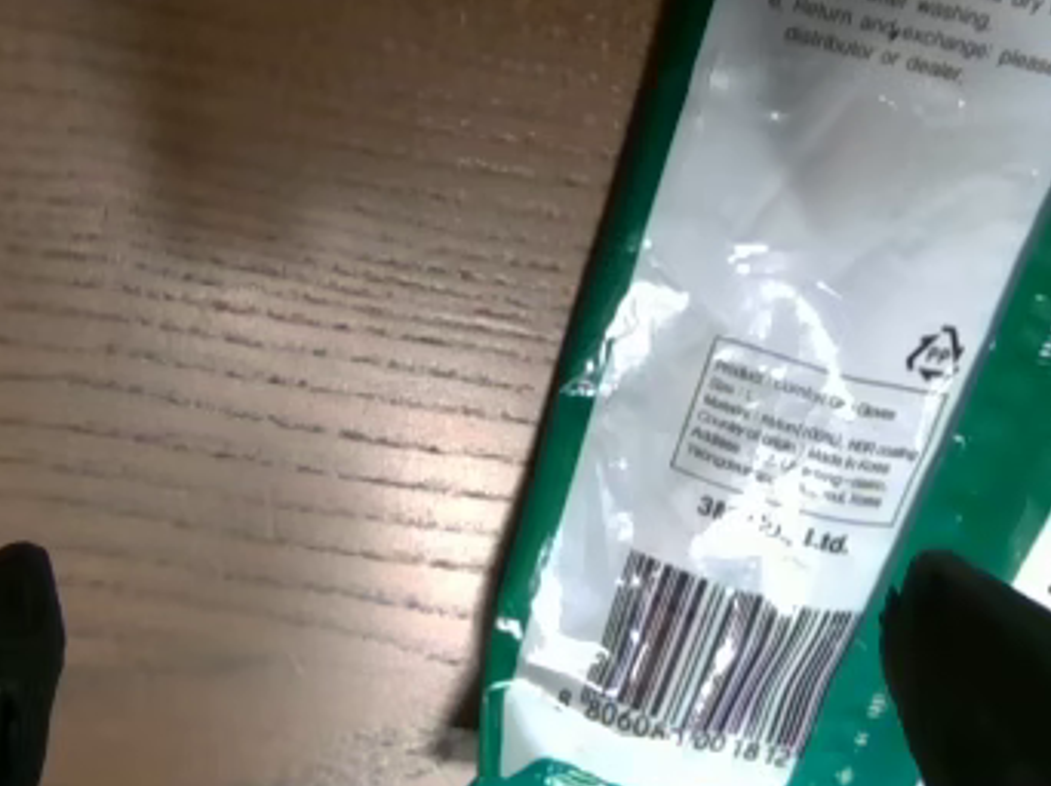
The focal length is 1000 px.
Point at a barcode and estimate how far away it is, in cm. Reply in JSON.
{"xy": [717, 664], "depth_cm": 15.2}
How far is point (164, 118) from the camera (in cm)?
13.3
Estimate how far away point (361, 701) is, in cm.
16.7
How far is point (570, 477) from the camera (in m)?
0.147
